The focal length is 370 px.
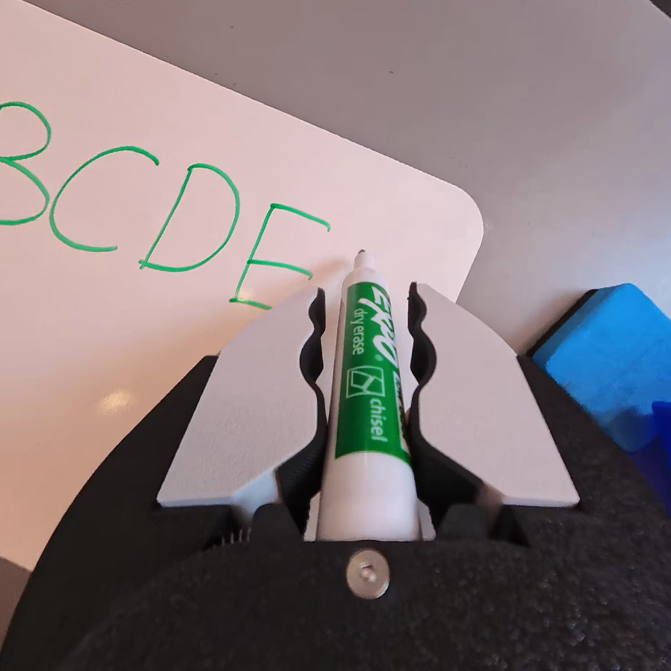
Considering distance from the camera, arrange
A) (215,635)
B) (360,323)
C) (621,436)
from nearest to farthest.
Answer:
(215,635)
(360,323)
(621,436)

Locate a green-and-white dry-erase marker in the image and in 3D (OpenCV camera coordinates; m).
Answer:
[368,388], at (0.008, 0.011, 0.082)

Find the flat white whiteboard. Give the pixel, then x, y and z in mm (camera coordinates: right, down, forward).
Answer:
(70, 326), at (-118, -6, 180)

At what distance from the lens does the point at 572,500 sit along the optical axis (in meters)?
0.061

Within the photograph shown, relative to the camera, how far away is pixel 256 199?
17.2 centimetres

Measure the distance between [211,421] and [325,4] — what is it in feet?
0.654

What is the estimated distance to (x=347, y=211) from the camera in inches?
6.60

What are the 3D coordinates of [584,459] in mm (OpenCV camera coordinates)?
(46, 23, 66)

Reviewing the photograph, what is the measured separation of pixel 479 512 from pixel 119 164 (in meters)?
0.203

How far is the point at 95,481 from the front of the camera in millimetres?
71

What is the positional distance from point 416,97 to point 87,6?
16.5 cm

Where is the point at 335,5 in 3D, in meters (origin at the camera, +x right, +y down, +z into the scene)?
(0.001, -0.160, 0.169)

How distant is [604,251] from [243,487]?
17.6 centimetres

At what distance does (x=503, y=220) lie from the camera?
16.1cm

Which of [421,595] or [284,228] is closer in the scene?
[421,595]

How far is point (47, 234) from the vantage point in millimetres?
181

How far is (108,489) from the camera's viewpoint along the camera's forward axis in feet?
0.228

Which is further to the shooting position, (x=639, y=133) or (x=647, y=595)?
(x=639, y=133)

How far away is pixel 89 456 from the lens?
178mm
